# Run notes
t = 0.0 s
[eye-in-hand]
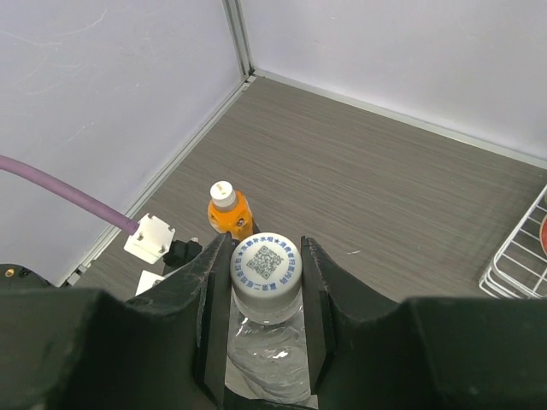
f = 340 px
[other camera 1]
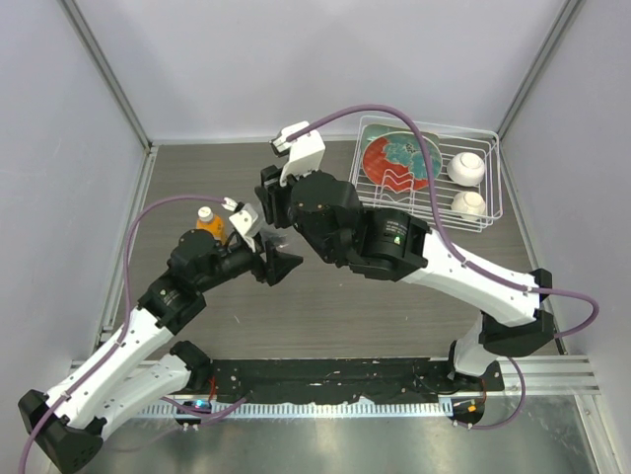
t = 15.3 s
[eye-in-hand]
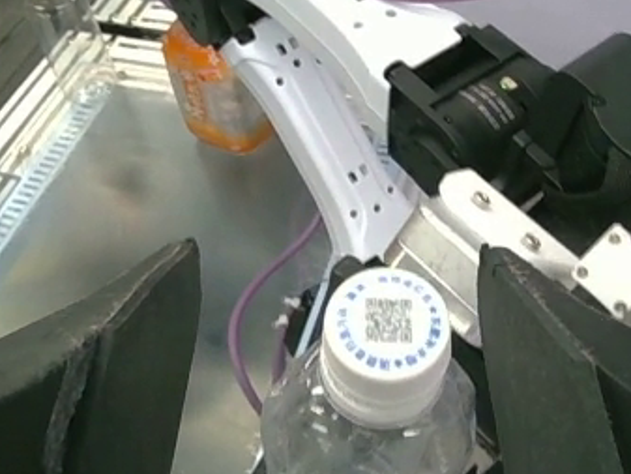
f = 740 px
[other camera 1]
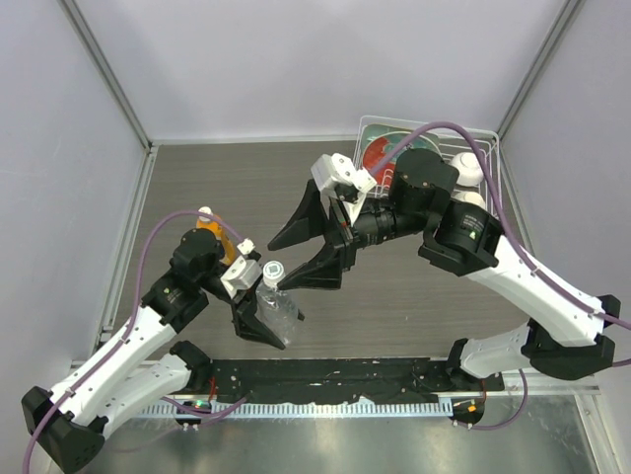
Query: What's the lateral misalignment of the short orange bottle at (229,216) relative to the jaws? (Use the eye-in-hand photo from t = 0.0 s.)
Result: Left by 2.3 inches
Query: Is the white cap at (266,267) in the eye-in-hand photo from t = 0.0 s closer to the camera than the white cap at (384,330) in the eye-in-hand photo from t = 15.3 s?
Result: Yes
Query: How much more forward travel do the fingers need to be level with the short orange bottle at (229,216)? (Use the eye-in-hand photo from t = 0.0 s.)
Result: 7.6 inches
